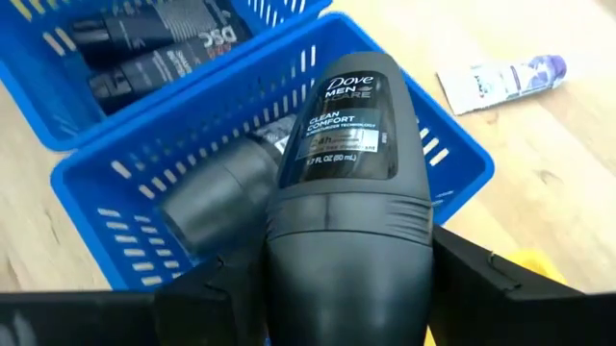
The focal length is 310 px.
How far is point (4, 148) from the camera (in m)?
0.177
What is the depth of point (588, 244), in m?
0.190
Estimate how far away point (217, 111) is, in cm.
14.9
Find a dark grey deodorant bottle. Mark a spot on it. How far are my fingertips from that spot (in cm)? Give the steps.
Where the fingertips would meet: at (339, 228), depth ≈ 10.9 cm
Dark grey deodorant bottle: at (349, 245), depth ≈ 7.1 cm
Forward = object depth - fingertip depth = 7.1 - 10.9 = -3.8 cm
Right of the fingertips ≈ -0.1 cm
Down from the fingertips ≈ -0.2 cm
Straight-line distance = √(forward² + right² + down²) = √((-3.8)² + (-0.1)² + (-0.2)²) = 3.8 cm
